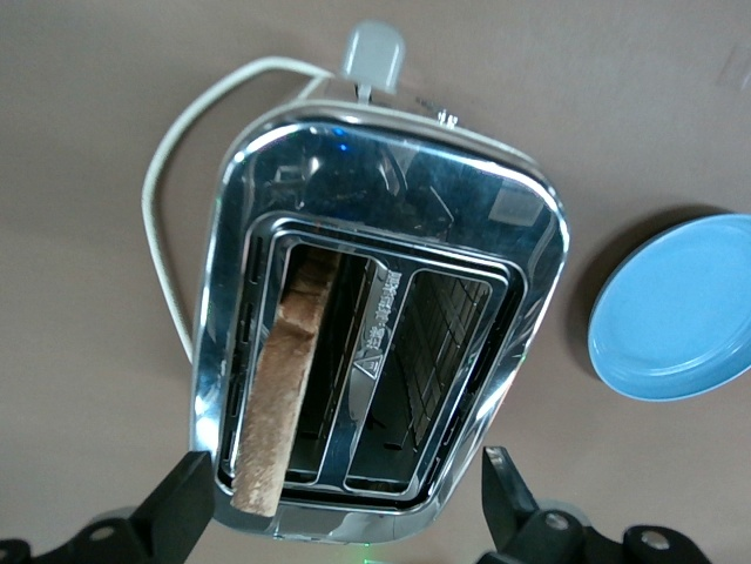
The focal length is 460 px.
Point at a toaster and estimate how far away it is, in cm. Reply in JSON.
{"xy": [444, 222], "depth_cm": 17.8}
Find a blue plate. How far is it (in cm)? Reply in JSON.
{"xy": [671, 316], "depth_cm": 43.0}
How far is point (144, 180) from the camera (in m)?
0.338
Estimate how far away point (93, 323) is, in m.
0.390
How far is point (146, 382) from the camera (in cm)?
42.4
